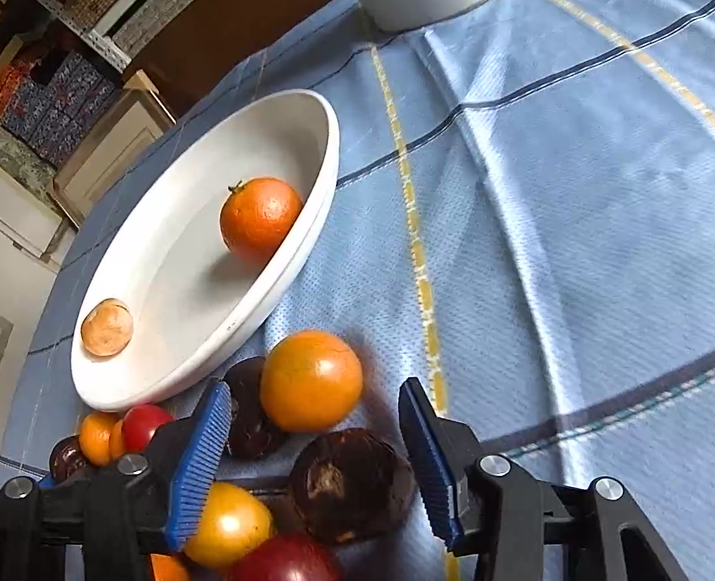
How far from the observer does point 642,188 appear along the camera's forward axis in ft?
0.41

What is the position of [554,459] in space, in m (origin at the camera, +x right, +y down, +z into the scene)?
(0.060, 0.050, 0.104)

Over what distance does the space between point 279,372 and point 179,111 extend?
1.25 metres

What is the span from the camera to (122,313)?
25.0 cm

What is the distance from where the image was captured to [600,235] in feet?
0.43

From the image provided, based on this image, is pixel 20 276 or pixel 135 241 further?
pixel 20 276

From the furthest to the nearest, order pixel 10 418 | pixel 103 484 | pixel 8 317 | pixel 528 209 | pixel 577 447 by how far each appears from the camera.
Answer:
pixel 8 317, pixel 10 418, pixel 528 209, pixel 577 447, pixel 103 484

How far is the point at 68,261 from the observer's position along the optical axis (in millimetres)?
554

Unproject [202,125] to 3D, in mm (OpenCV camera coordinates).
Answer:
(-203, -221, 480)

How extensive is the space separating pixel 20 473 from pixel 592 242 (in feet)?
1.79

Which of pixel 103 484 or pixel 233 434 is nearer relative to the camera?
pixel 103 484

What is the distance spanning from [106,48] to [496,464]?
141.1 centimetres

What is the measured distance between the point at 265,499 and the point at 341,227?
0.457 ft

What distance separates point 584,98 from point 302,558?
0.23 m

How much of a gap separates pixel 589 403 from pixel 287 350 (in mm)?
102

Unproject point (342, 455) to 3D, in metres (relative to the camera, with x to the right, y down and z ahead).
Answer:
(-0.004, 0.052, 0.121)

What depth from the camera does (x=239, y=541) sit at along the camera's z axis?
0.386ft

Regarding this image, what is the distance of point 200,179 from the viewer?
33.1 centimetres

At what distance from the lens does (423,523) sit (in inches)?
4.45

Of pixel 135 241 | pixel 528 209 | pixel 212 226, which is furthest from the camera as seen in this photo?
pixel 135 241

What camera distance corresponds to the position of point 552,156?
15.9 cm

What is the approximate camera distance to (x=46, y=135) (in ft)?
3.78

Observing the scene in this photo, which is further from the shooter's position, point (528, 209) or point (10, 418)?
point (10, 418)
